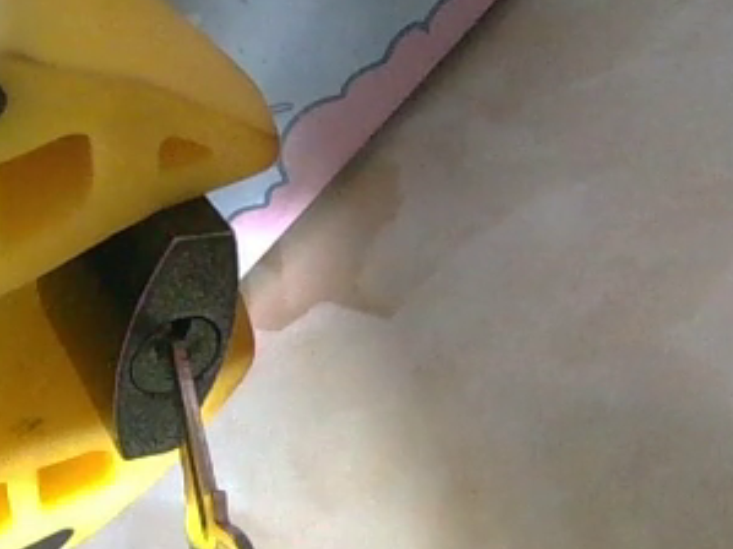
### how far away is the point at (x=118, y=461) from the camera in this shot
Approximately 10.8 cm.

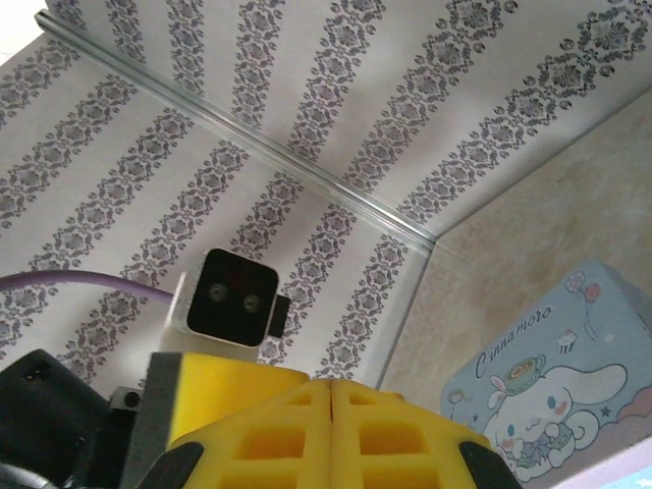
### how far away is the point at (x=258, y=29) from the camera in this shot
Approximately 62.9 cm.

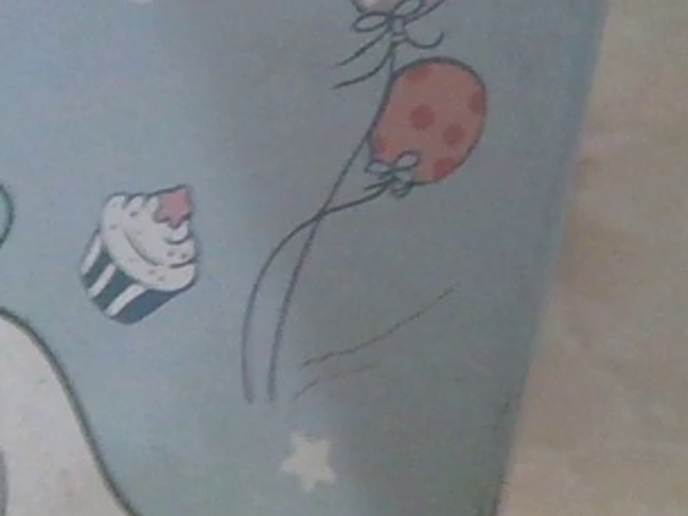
### how far away is the point at (x=233, y=278) from the camera in this shot
Approximately 9.5 cm.

